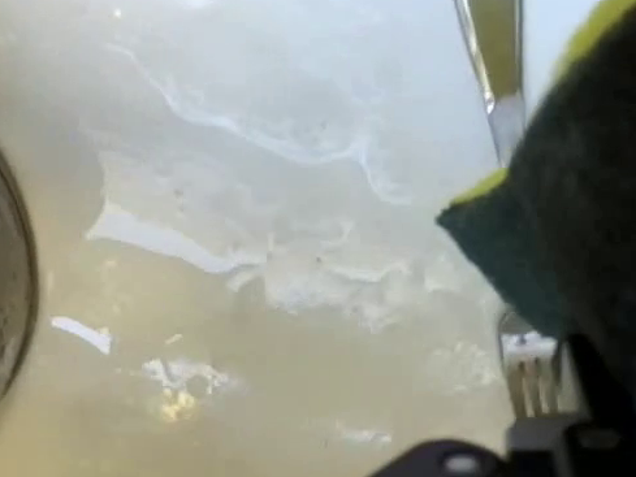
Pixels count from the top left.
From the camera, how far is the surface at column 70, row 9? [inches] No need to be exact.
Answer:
Around 13 in
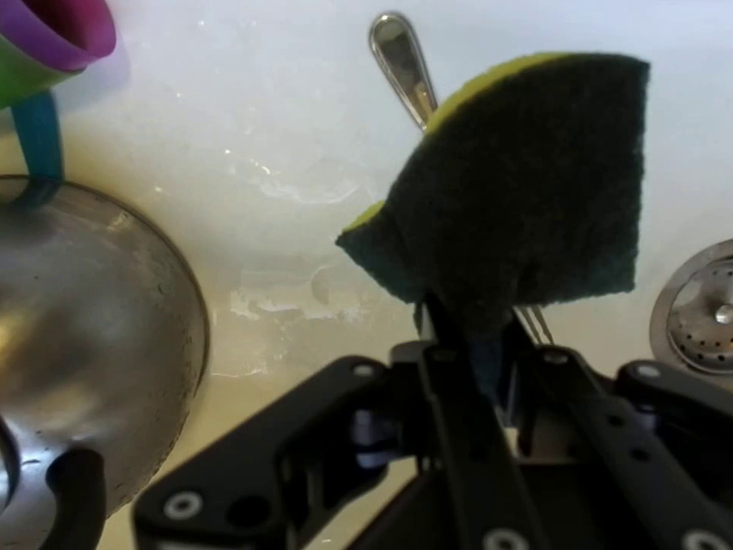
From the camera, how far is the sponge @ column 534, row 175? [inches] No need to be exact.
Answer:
Around 5 in
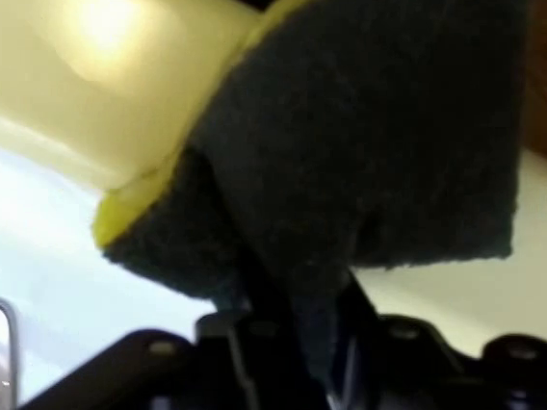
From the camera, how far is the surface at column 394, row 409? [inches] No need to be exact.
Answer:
Around 5 in
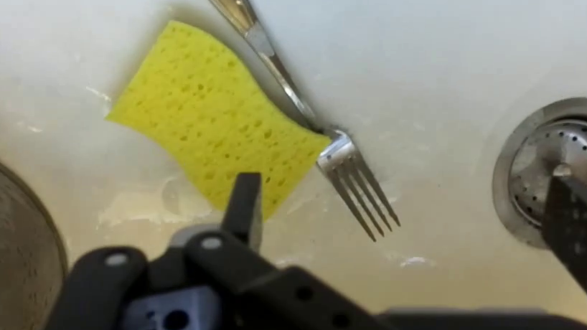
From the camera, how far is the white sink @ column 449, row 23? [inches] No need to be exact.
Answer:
Around 13 in
